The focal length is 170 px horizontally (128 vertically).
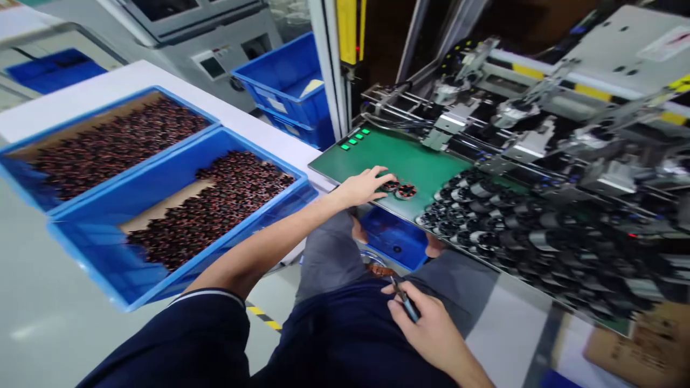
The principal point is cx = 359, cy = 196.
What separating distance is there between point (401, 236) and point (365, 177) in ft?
3.14

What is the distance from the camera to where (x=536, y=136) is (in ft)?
1.21

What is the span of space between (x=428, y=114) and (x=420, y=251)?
1062 mm

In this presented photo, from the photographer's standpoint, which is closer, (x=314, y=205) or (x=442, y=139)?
(x=314, y=205)

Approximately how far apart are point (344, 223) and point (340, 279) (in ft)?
0.66

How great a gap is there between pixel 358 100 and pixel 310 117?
208 mm

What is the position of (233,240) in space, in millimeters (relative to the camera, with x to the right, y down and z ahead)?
(-283, 132, 379)

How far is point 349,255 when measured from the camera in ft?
1.68

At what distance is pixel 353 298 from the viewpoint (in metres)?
0.40

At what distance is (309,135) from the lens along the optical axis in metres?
0.79

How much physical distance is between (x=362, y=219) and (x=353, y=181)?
90.7 centimetres

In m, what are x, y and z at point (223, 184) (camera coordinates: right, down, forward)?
(-0.408, -0.045, 0.507)

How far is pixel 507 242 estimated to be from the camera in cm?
34.8

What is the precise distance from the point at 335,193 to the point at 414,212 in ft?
0.79

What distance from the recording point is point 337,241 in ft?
1.66

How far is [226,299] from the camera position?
23.2 centimetres

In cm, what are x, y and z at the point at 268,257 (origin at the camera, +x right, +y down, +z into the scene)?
(-15.6, 14.0, 29.0)

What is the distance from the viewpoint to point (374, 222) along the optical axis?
124.4cm

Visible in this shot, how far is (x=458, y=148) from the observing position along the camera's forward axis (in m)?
0.53
